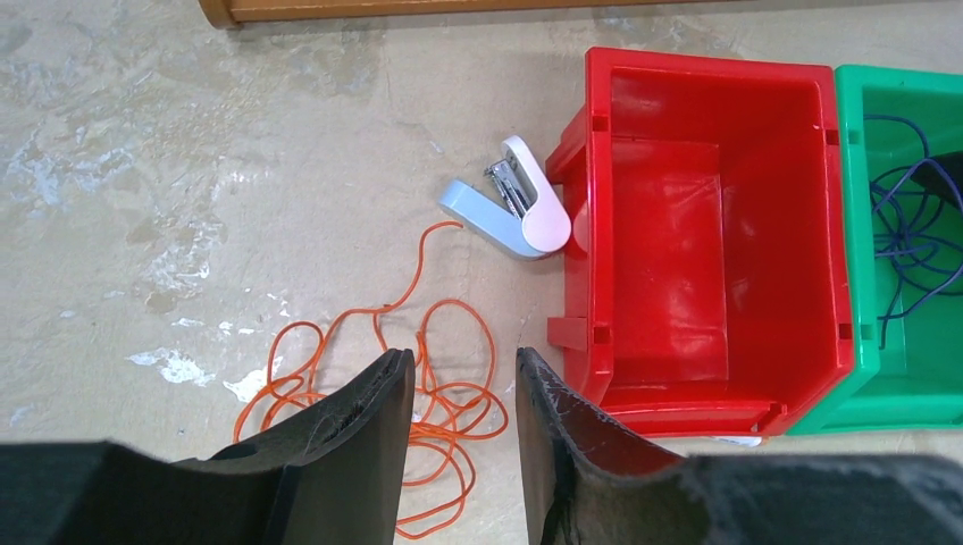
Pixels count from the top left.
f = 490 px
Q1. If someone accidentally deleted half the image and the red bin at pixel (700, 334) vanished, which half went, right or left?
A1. Right.

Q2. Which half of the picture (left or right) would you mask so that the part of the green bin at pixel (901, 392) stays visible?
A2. Left.

